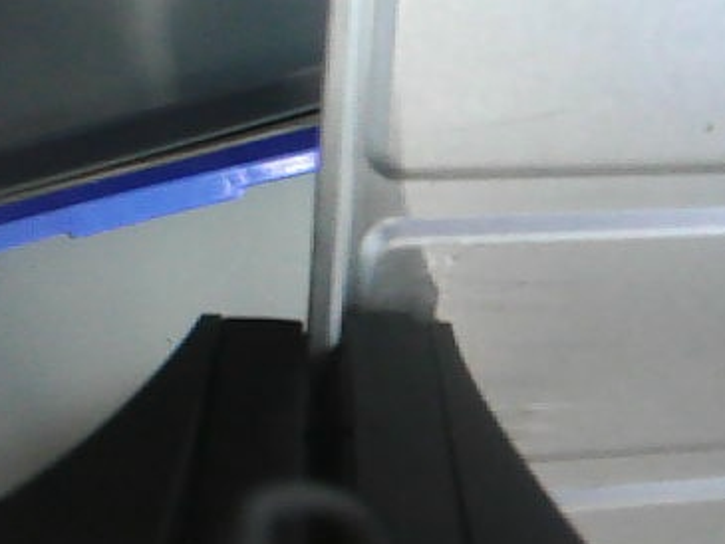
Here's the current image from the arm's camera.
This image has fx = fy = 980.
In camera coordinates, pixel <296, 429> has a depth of 0.10m.
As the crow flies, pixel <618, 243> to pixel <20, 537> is 0.09m.
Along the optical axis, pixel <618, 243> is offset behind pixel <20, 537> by 0.07m.
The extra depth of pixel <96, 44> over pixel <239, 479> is 0.18m.
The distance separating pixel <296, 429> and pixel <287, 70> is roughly 0.19m.
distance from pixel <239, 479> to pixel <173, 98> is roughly 0.20m
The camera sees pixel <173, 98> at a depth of 0.27m.
